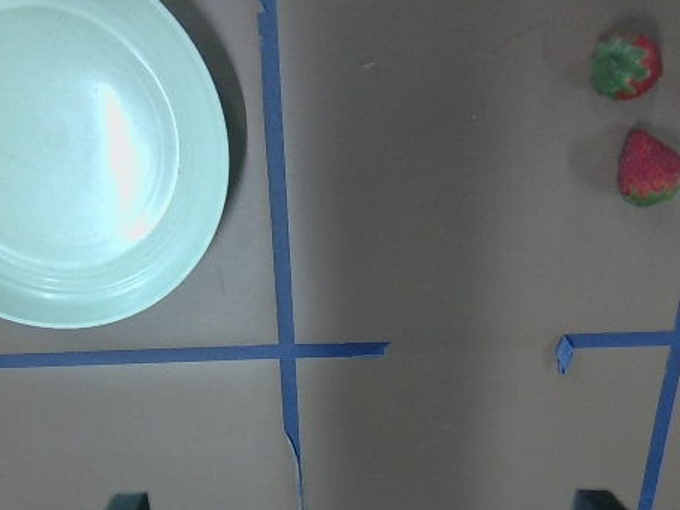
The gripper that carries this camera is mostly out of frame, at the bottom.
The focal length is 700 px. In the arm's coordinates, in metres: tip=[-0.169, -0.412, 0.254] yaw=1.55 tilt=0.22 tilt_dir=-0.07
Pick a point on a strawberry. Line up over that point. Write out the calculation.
Strawberry: pixel (628, 65)
Where the gripper would land: (342, 214)
Error right in the picture ≈ 0.135 m
Error up in the picture ≈ 0.078 m
Picture right, in the arm's axes = (cos(yaw), sin(yaw)) = (cos(1.55), sin(1.55)) = (0.021, 1.000)
Picture up, in the arm's axes = (-sin(yaw), cos(yaw)) = (-1.000, 0.021)
Move = error right · picture right + error up · picture up = 0.135 · (0.021, 1.000) + 0.078 · (-1.000, 0.021) = (-0.075, 0.137) m
Goal = tip + move = (-0.169, -0.412) + (-0.075, 0.137) = (-0.244, -0.275) m
Distance to move = √((-0.075)² + 0.137²) = 0.156 m
Lined up to begin with (within 0.02 m)? 0.156 ≥ 0.02, so no
